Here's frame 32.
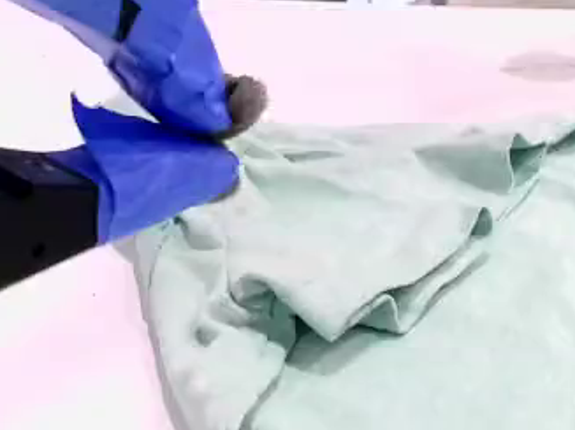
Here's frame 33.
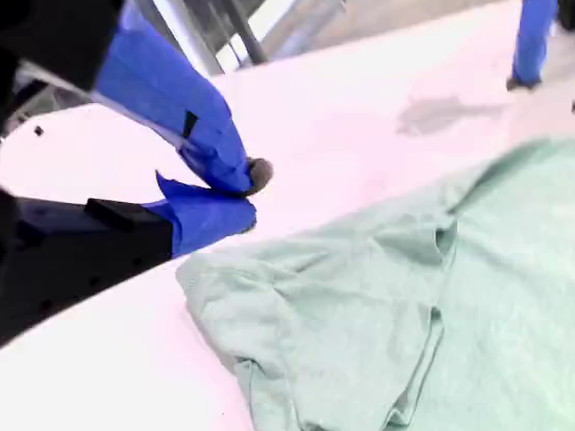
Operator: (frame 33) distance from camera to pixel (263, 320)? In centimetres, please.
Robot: Roughly 20.6 cm
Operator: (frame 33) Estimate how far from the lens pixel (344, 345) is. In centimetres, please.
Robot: Roughly 18.1 cm
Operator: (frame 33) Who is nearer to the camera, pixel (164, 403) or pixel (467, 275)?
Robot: Pixel (467, 275)
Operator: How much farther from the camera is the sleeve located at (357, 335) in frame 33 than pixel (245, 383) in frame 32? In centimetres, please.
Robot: 3.9 cm
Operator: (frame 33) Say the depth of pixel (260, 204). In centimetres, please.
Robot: Roughly 28.3 cm
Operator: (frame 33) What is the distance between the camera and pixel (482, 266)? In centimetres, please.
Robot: Roughly 17.9 cm
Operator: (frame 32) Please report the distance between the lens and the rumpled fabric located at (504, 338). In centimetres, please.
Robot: Roughly 15.1 cm
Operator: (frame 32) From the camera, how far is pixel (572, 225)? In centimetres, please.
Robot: Roughly 18.4 cm
